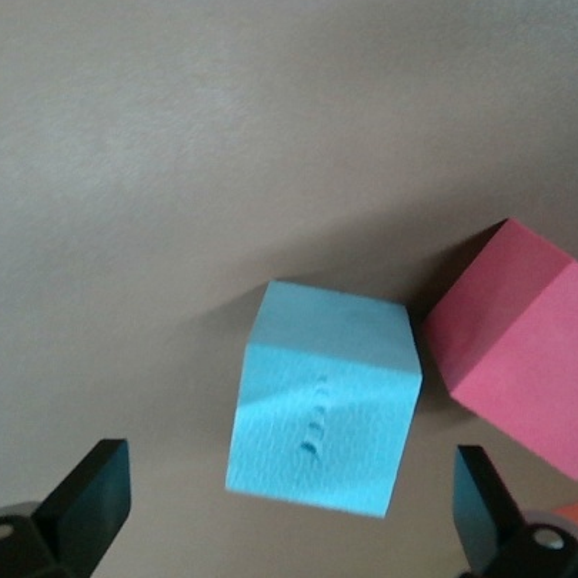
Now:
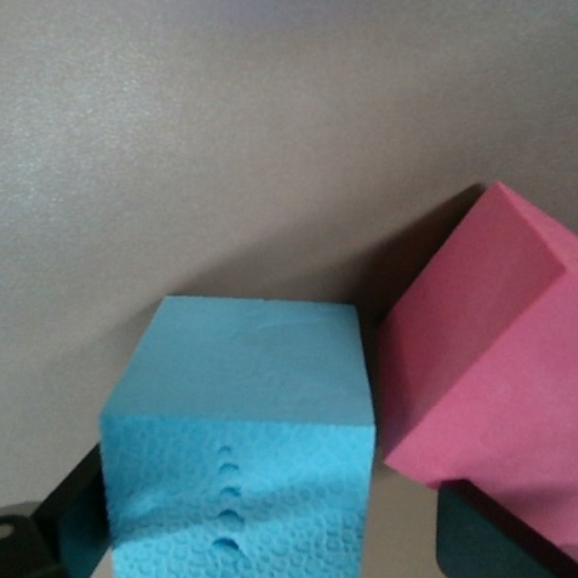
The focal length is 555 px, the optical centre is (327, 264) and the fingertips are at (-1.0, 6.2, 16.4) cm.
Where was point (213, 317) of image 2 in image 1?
[308, 298]
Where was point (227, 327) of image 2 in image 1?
[319, 305]
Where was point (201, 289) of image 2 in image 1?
[296, 279]
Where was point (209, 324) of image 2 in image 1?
[306, 301]
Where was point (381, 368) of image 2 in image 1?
[426, 346]
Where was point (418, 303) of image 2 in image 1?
[457, 297]
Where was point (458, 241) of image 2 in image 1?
[487, 255]
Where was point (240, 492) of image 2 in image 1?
[325, 410]
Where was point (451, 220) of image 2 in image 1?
[480, 244]
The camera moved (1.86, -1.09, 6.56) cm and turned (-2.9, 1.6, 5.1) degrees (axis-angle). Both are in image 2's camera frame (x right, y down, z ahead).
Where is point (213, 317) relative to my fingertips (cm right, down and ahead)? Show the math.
Match in image 1: (308, 298)
Lens distortion: small
Without the rotation = (308, 298) rotated by (2.9, -1.6, -5.1) degrees = (294, 272)
Shift in x = 294 − 213 = 81 px
Pixels from centre = 294 − 327 = -33 px
Depth = (focal length × move right − pixels from centre × move ahead) / shift = (555 × 1.86 − (-33) × 6.56) / 81 = (1032.3 − (-216.48)) / 81 = 1248.78 / 81 = 15.4 cm
Right of the camera = (x − centre x) × depth / focal length = (213 − 327) × 15.4 / 555 = -3.2 cm
Down from the camera = (y − centre y) × depth / focal length = (317 − 264) × 15.4 / 555 = 1.5 cm
From the fingertips = (right, down, depth) − fingertips = (-3.2, 1.5, 15.4) − (-1.0, 6.2, 16.4) = (-2.2, -4.7, -1.0) cm
Between the fingers? no
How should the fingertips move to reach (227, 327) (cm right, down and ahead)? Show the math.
Match in image 1: (319, 305)
Lens distortion: small
Without the rotation = (319, 305) rotated by (2.9, -1.6, -5.1) degrees = (306, 278)
Shift in x = 306 − 227 = 79 px
Pixels from centre = 306 − 327 = -21 px
Depth = (focal length × move right − pixels from centre × move ahead) / shift = (555 × 1.86 − (-21) × 6.56) / 79 = (1032.3 − (-137.76)) / 79 = 1170.06 / 79 = 14.8 cm
Right of the camera = (x − centre x) × depth / focal length = (227 − 327) × 14.8 / 555 = -2.7 cm
Down from the camera = (y − centre y) × depth / focal length = (327 − 264) × 14.8 / 555 = 1.7 cm
From the fingertips = (right, down, depth) − fingertips = (-2.7, 1.7, 14.8) − (-1.0, 6.2, 16.4) = (-1.7, -4.5, -1.6) cm
Between the fingers? no
